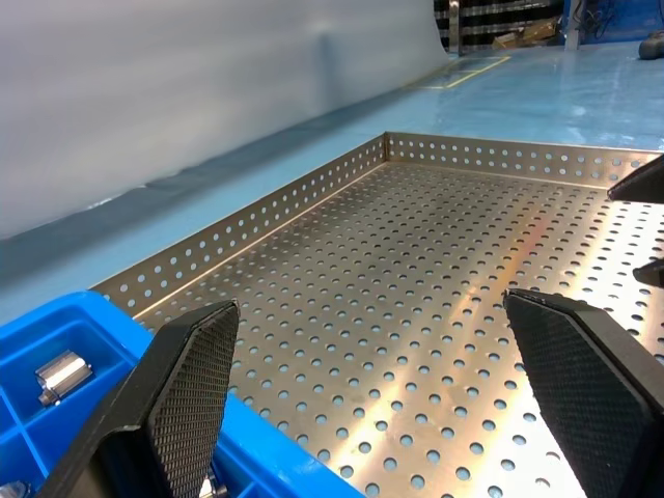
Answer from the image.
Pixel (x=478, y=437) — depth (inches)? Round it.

8 inches

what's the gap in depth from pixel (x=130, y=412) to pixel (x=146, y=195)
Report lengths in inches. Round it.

20 inches

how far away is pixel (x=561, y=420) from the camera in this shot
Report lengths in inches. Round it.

3 inches

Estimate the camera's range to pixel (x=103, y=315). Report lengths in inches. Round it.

9 inches

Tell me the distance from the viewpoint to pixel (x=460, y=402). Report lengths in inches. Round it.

9 inches

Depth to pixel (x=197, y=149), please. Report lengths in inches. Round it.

26 inches

